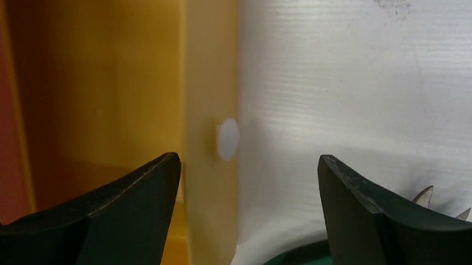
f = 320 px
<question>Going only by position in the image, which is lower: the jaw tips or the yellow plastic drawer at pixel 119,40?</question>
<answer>The jaw tips</answer>
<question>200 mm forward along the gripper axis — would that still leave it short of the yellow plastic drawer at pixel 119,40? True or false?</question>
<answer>False</answer>
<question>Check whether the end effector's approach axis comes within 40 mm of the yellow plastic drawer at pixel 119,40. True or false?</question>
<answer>False</answer>
